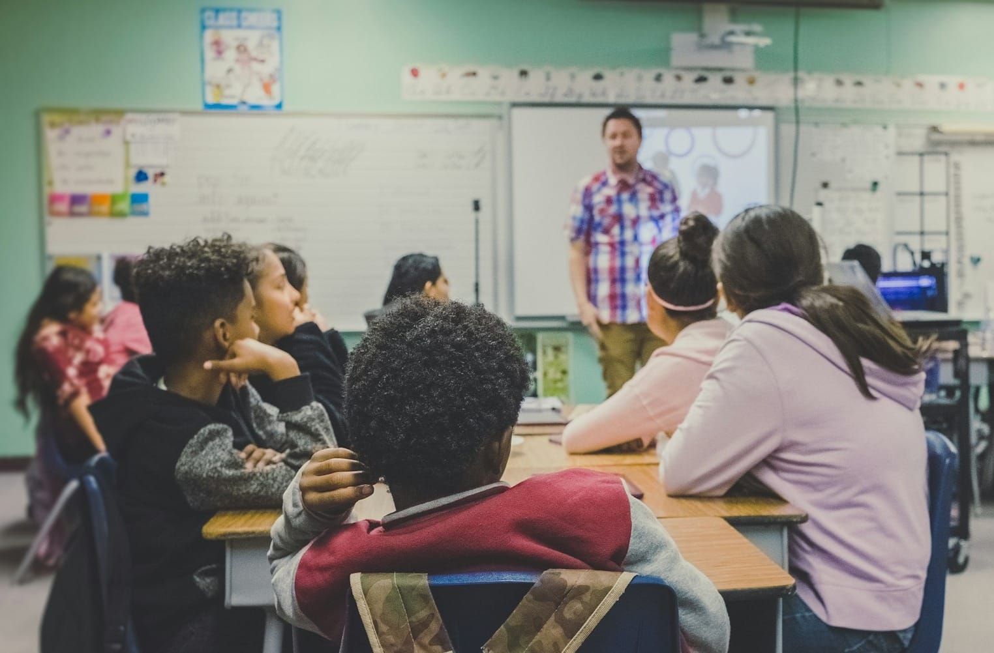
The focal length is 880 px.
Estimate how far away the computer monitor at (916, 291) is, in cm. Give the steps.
Opposite edges: (877, 287), (947, 287)
True size: about 28.7 cm
Apparent size = 947 - 877 = 70 px
Distance = focal length * true size / apparent size = 880 * 28.7 / 70 = 360.8 cm
